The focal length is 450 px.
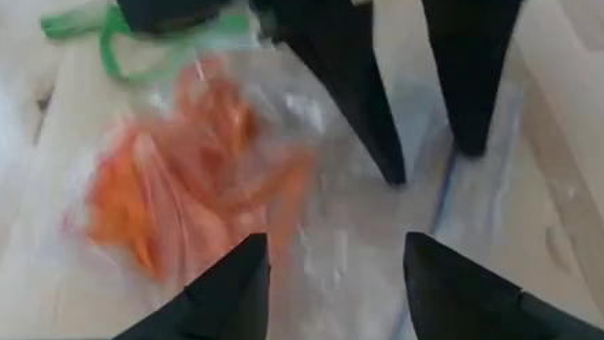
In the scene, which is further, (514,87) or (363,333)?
(514,87)

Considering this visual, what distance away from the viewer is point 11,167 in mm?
205

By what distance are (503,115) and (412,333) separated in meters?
0.103

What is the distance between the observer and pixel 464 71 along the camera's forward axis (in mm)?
173

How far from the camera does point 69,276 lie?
0.171m

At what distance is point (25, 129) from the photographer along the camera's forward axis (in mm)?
218

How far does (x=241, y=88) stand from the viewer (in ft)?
0.712

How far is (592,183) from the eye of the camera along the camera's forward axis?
16.9cm

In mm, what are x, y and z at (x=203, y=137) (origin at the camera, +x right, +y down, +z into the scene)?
(-44, -14, 200)

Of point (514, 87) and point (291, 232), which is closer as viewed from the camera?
point (291, 232)

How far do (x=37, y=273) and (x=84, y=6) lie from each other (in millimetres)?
172

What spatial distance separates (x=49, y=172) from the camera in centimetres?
20.1

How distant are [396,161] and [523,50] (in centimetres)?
9.5

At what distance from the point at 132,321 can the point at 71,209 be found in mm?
61

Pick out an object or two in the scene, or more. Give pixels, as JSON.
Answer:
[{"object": "orange-red rubber bands", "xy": [188, 192]}]

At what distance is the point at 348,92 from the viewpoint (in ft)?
0.517

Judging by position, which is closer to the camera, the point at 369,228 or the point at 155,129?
the point at 369,228

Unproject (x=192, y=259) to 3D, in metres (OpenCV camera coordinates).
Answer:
(-0.042, 0.034, 0.169)
